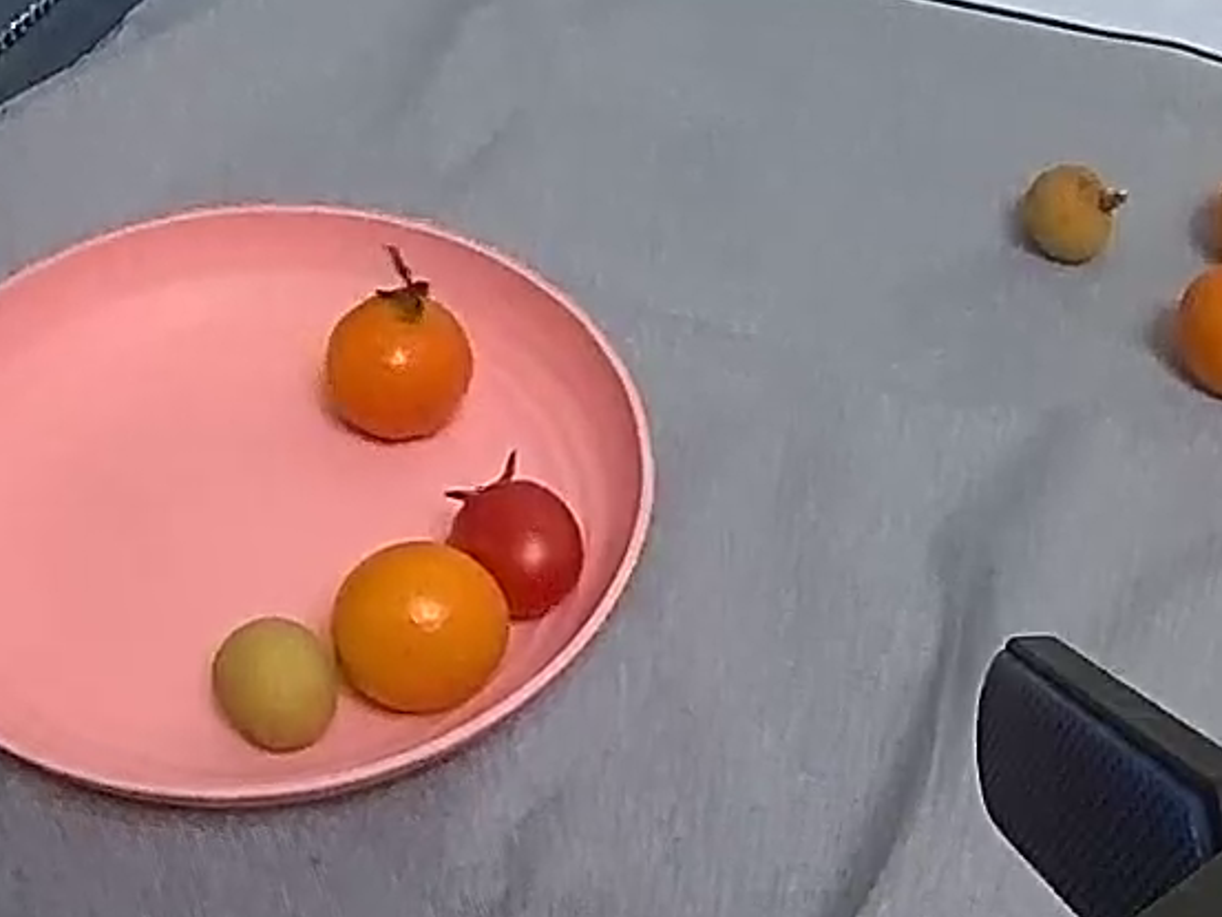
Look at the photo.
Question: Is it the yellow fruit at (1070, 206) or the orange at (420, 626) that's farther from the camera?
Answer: the yellow fruit

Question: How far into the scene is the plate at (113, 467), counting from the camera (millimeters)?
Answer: 423 millimeters

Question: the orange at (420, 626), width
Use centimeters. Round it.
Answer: 4 centimeters

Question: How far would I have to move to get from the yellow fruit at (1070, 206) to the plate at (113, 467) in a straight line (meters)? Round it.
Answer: 0.29 meters

